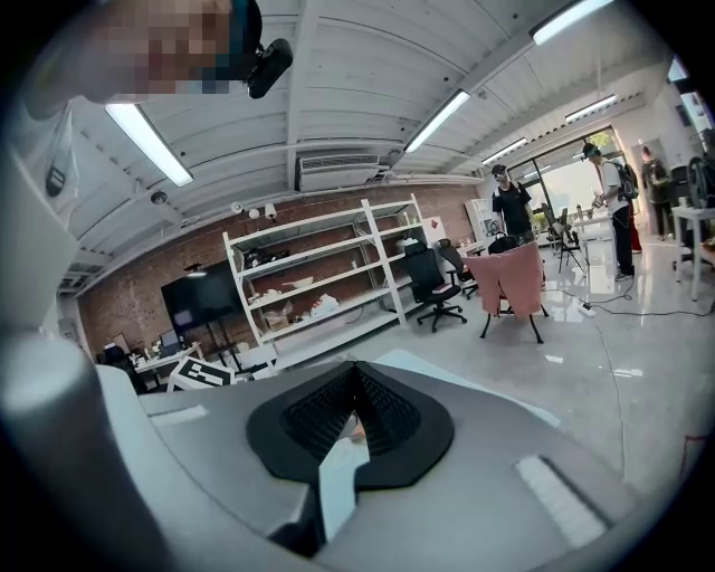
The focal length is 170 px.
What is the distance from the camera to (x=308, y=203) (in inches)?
107.67

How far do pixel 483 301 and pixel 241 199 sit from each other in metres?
3.830

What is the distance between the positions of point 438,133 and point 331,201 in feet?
7.523

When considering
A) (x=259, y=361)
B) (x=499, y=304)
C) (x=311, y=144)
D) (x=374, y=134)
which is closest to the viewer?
(x=499, y=304)

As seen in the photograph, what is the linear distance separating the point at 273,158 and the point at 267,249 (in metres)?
1.357

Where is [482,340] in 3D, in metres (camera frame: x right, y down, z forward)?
(1.211, 0.570, 1.396)

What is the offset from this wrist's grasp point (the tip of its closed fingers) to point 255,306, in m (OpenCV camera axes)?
(-1.223, 0.241, 1.727)

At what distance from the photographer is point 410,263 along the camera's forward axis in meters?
2.301

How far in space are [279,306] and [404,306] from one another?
1954 mm

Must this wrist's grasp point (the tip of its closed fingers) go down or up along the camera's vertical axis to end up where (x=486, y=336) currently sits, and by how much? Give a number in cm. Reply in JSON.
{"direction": "down", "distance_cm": 49.1}

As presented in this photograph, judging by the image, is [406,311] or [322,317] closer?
[322,317]

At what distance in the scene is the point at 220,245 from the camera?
2215mm

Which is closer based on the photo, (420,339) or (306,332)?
(420,339)

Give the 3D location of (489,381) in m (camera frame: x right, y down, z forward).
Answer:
(0.943, 0.714, 0.930)

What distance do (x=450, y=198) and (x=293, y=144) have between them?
413.4cm

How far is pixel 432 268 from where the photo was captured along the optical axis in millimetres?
2260

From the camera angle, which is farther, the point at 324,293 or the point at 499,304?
the point at 324,293

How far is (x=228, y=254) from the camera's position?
1730 mm

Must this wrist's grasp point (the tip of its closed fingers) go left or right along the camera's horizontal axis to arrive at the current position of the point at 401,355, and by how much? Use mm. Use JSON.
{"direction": "right", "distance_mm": 182}

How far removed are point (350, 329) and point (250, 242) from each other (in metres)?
1.877

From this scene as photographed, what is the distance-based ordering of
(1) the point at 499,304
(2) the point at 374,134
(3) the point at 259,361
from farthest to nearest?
(3) the point at 259,361, (2) the point at 374,134, (1) the point at 499,304

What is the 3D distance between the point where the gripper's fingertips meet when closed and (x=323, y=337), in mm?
2556

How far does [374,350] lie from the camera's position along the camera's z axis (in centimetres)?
198.5

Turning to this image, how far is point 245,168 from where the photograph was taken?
1838 millimetres

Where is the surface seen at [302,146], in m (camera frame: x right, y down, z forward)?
(-0.660, -1.593, 1.631)

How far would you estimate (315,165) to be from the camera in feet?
6.730

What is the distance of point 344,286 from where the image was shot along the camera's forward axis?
9.192 ft
